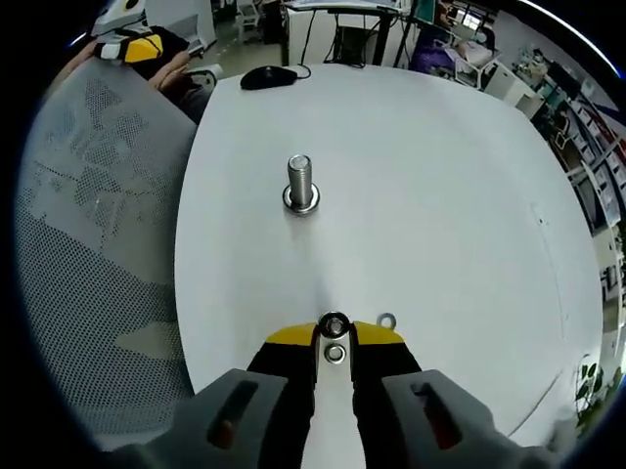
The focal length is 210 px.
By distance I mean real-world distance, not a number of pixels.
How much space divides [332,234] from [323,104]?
0.23 meters

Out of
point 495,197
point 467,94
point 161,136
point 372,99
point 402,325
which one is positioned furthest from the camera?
point 467,94

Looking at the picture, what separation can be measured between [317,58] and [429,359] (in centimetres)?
248.6

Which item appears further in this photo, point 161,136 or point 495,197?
point 495,197

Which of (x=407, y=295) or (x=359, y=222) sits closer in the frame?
(x=407, y=295)

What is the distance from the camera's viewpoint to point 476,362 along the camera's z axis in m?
0.16

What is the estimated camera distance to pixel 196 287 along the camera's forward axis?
0.571ft

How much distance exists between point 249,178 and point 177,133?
0.18 meters

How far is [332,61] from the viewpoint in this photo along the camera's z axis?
389mm

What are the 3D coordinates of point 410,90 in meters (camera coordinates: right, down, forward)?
(0.187, -0.320, 0.352)

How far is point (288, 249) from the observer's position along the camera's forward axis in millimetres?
197

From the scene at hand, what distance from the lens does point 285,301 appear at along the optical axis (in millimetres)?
178

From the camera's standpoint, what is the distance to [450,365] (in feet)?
0.51

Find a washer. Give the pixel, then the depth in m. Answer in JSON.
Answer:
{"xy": [335, 324], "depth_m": 0.118}

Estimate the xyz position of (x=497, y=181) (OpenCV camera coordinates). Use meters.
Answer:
(0.303, -0.093, 0.265)

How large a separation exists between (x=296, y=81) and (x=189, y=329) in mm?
446

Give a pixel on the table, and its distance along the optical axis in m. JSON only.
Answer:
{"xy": [440, 195], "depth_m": 0.236}

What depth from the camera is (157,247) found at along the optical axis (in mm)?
192

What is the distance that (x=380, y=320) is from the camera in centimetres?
17.5
